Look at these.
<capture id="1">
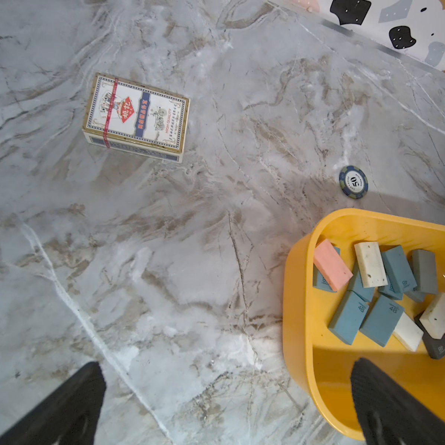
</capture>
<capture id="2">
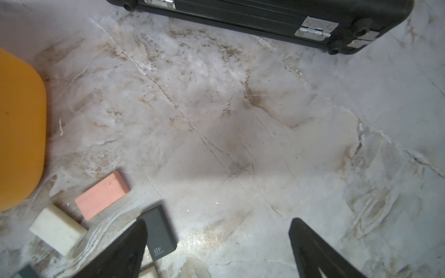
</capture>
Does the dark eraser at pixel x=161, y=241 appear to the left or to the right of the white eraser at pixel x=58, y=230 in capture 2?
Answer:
right
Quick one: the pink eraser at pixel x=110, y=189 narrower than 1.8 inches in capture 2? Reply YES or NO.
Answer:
YES
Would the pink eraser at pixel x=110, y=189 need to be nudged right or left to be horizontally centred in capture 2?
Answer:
right
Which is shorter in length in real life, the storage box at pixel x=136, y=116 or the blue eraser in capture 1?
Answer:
blue eraser
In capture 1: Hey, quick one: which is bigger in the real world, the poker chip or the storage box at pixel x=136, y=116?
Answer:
storage box
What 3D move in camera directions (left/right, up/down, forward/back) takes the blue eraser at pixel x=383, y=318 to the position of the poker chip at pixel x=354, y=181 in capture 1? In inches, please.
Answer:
0 to the left; 5 up; 2 forward
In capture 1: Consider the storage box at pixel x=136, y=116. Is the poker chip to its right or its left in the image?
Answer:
right
